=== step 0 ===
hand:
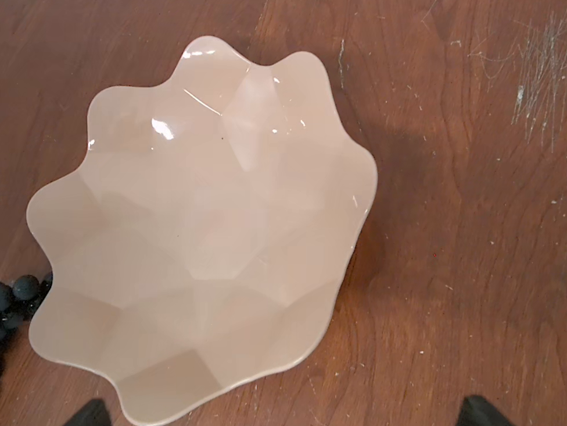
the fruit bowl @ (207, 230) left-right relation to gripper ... left
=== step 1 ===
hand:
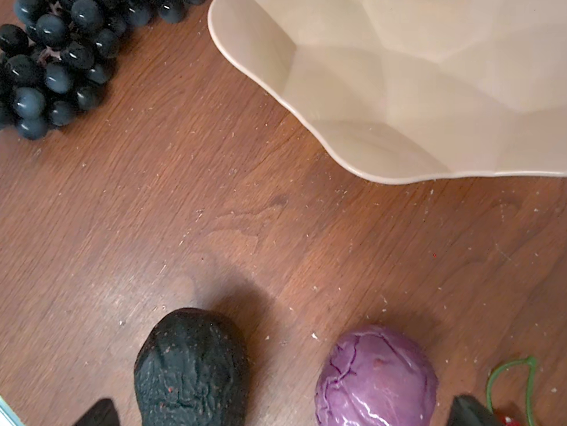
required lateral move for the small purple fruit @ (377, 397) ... right
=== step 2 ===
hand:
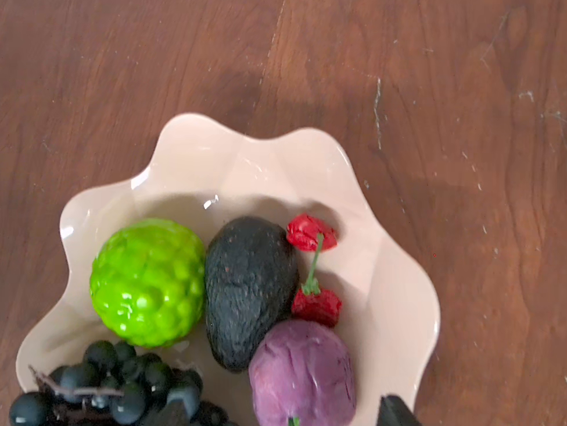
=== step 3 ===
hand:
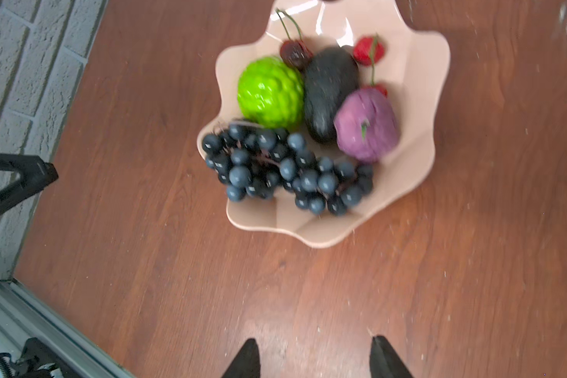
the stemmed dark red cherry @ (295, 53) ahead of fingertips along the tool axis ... 231 mm
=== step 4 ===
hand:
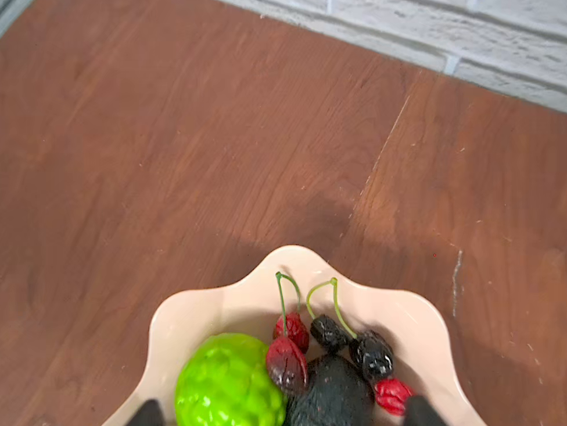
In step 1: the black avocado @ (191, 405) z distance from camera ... 182 mm
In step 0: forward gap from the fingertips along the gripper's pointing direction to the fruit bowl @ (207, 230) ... 212 mm
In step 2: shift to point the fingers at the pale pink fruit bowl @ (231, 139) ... left by 32 mm, up by 4 mm
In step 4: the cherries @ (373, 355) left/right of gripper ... right
